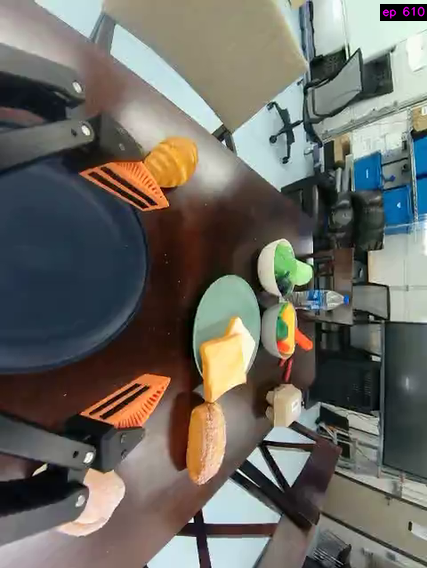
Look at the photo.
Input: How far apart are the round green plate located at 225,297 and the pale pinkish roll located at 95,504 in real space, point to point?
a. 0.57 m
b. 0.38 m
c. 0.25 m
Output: b
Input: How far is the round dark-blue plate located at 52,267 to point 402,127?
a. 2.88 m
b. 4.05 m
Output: b
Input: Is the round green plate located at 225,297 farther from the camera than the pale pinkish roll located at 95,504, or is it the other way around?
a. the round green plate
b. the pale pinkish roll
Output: a
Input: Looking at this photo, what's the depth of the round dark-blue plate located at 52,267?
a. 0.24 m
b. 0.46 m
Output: a
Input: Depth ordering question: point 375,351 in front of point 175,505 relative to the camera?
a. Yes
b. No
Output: b
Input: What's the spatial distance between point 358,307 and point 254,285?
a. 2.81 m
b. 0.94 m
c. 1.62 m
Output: a
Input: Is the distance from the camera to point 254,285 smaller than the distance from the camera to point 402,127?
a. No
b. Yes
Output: b
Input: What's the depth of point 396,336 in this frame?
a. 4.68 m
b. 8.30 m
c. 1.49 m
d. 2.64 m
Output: d
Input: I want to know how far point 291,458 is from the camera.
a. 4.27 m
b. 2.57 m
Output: b
